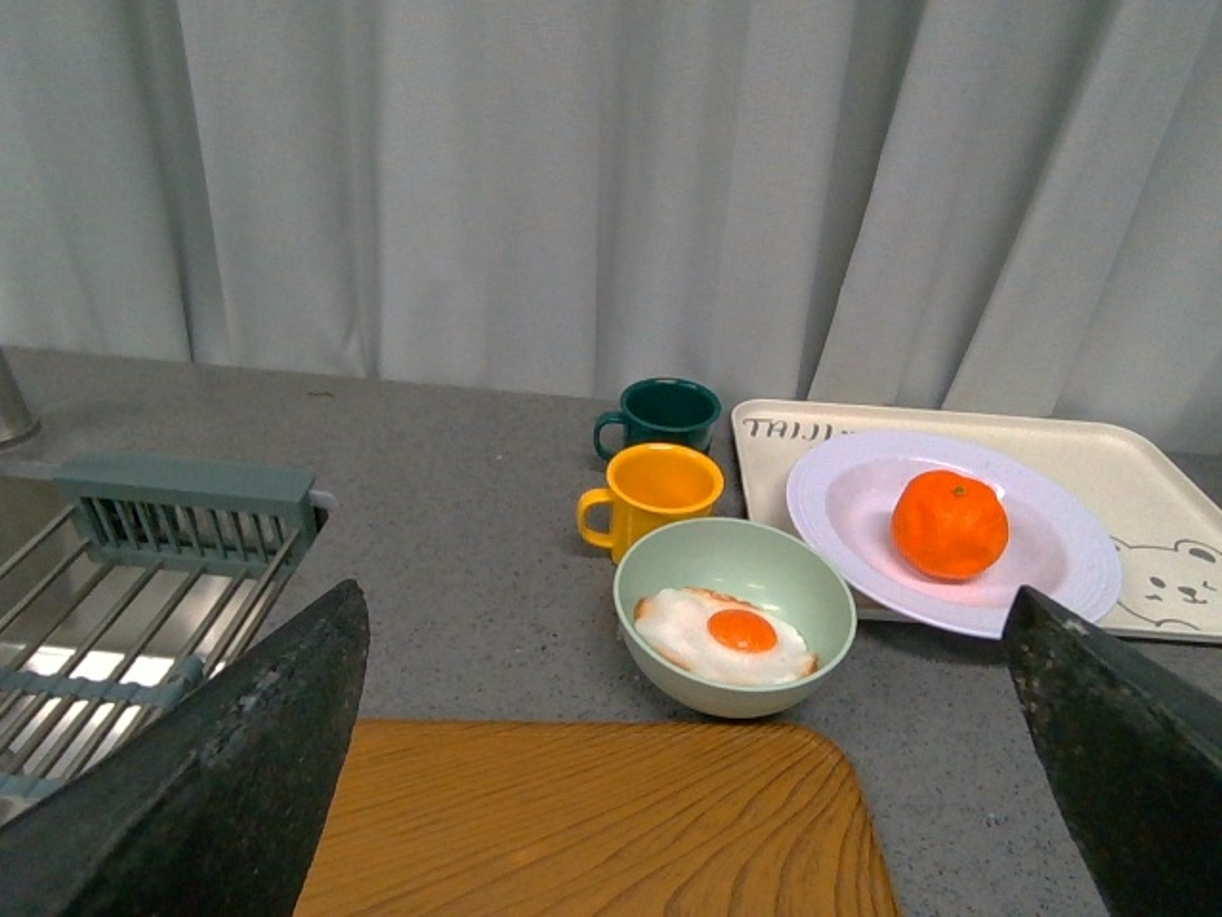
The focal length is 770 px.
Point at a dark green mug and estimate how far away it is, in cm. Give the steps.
Location: (659, 409)
Edges: (596, 421), (720, 412)
Apparent span = √((720 - 596)² + (421 - 412)²) = 124 px
True span ≈ 9.4 cm
Depth = focal length × true span / apparent span = 770 × 9.4 / 124 = 58.4 cm
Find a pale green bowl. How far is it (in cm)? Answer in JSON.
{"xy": [739, 558], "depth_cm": 47.4}
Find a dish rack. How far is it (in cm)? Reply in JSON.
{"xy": [128, 602], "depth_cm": 55.4}
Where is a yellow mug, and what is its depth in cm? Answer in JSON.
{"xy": [659, 482], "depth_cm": 52.3}
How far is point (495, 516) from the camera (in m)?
0.564
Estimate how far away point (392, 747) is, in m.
0.380
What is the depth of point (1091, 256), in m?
0.597
